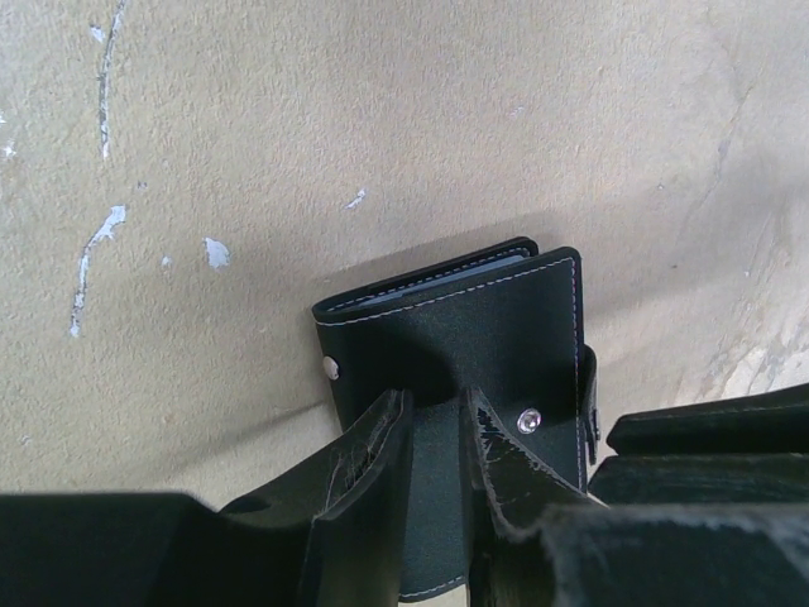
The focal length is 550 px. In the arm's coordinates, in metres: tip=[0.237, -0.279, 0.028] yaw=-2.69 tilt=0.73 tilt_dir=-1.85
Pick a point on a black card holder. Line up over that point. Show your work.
Black card holder: at (464, 325)
Going straight down, the gripper lands at: (424, 391)
Error right in the picture ≈ 0.013 m
Error up in the picture ≈ 0.018 m
Picture right, in the arm's axes = (cos(yaw), sin(yaw)) = (cos(-2.69), sin(-2.69)) = (-0.900, -0.436)
Picture up, in the arm's axes = (-sin(yaw), cos(yaw)) = (0.436, -0.900)
Move = error right * picture right + error up * picture up = 0.013 * (-0.900, -0.436) + 0.018 * (0.436, -0.900) = (-0.004, -0.022) m
Goal = tip + move = (0.237, -0.279) + (-0.004, -0.022) = (0.233, -0.301) m
Distance to move = sqrt((-0.004)^2 + (-0.022)^2) = 0.022 m
Lined up before the move (within 0.02 m)? 0.022 >= 0.02, so no
